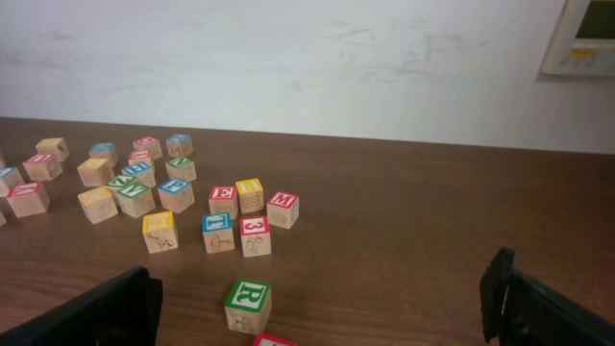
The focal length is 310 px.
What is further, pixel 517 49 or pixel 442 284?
pixel 517 49

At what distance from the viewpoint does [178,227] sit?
14.92 inches

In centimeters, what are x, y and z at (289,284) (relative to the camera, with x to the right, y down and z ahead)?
(-1.5, 11.1, 30.7)

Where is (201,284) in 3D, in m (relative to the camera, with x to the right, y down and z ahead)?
(-0.101, 0.111, 0.304)

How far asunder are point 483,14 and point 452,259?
1.312 feet

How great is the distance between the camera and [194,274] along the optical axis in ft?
1.033

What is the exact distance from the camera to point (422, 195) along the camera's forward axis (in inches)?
17.68

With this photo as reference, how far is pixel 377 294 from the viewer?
0.977 ft

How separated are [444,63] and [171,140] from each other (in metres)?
0.486

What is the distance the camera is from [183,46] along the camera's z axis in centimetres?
57.2

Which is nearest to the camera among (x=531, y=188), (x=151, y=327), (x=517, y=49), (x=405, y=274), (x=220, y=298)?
(x=151, y=327)

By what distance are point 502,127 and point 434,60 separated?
0.188 meters

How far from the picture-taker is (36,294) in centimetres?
29.1

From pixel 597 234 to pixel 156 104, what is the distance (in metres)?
0.747

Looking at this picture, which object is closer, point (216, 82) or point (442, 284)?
point (442, 284)

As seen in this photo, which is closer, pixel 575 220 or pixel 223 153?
pixel 575 220

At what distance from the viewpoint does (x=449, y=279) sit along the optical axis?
1.037 ft

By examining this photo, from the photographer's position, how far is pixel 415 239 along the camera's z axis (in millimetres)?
368

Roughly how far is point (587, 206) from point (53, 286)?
66.0 centimetres

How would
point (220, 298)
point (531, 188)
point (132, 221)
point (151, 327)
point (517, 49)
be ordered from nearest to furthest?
point (151, 327) → point (220, 298) → point (132, 221) → point (531, 188) → point (517, 49)

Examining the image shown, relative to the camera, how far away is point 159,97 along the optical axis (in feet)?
2.063

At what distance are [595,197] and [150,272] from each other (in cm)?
60.4

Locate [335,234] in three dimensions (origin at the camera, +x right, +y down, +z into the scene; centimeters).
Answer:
(3.7, 7.4, 37.3)
